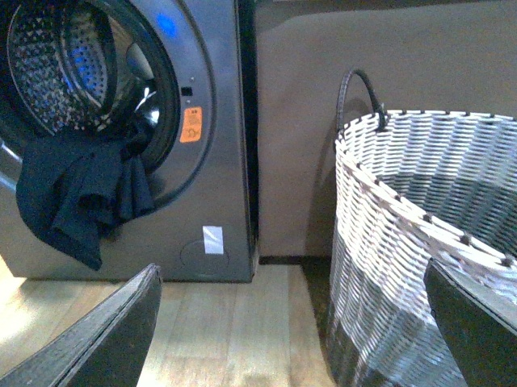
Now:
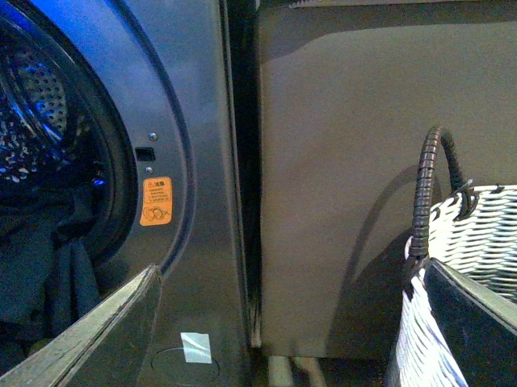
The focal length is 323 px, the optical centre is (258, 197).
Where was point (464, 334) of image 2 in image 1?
on the gripper
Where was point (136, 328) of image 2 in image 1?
on the gripper
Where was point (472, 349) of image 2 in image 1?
on the gripper
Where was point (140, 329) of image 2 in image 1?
on the gripper
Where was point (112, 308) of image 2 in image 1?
on the gripper
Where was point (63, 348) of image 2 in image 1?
on the gripper
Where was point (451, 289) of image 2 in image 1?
on the gripper
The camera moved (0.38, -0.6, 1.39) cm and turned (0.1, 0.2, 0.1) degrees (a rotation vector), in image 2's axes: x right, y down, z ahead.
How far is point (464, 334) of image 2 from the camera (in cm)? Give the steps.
Same point in image 1: it moves with the camera, so can't triangulate
Depth by eye ≈ 7.9 cm
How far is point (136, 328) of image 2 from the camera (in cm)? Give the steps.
Same point in image 1: it moves with the camera, so can't triangulate
Depth by eye ≈ 8.2 cm
